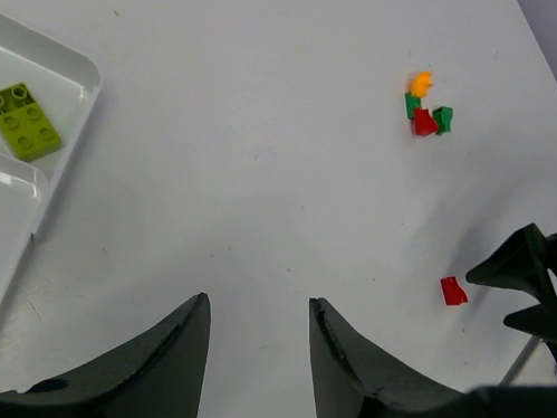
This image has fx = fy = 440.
Prompt: If the red lego brick at <453, 294> were in the middle of the frame, which direction, left or right, would the camera turn to put the small green brick at <17, 116> there instead?
Response: Left.

Prompt: Suppose this picture is shown in a mirrored, selfie-style preview. Does the red lego brick at <453, 294> appear on the left or right side of the small green brick at <17, 116>?
Response: Left.

